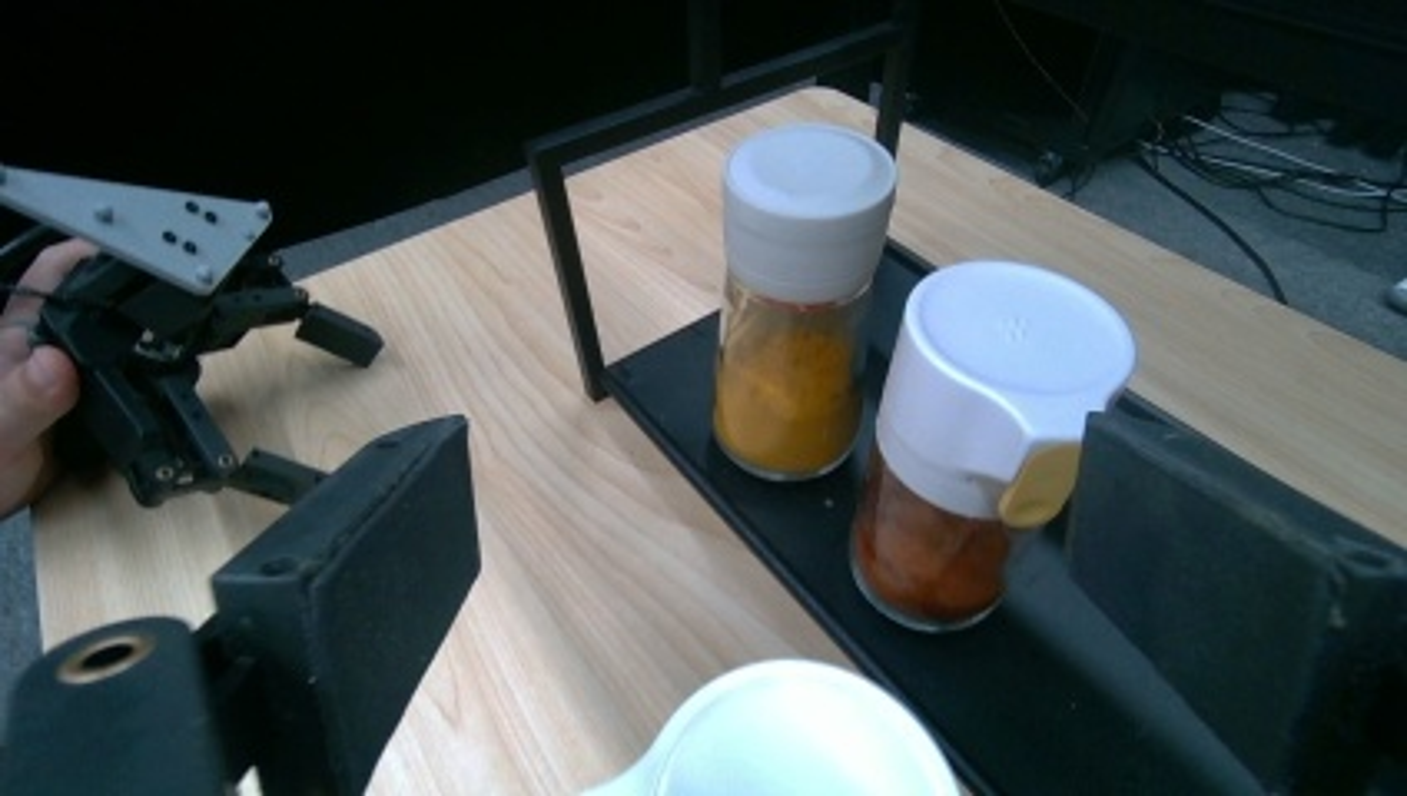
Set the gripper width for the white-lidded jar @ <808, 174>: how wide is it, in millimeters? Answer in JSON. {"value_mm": 51}
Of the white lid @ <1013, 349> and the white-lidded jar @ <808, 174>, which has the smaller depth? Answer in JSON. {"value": "white lid"}
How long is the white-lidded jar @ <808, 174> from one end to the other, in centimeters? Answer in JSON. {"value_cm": 14.1}
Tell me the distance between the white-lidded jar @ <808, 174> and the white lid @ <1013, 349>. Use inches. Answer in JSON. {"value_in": 3.5}
